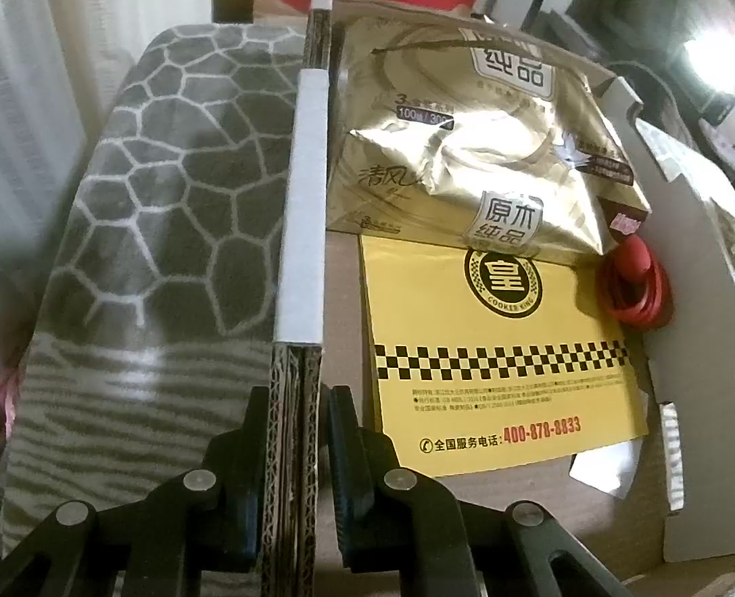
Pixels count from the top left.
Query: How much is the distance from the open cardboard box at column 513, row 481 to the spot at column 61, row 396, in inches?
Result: Somewhere around 6.3 in.
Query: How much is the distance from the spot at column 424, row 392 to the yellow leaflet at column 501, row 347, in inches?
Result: Somewhere around 1.5 in.
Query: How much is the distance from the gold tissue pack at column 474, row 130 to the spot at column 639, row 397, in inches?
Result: Somewhere around 5.5 in.
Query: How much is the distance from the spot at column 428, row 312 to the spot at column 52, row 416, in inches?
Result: Somewhere around 5.5 in.
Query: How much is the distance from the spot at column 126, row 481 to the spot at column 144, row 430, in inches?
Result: Somewhere around 0.7 in.
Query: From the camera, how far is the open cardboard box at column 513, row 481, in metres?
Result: 0.129 m from the camera.
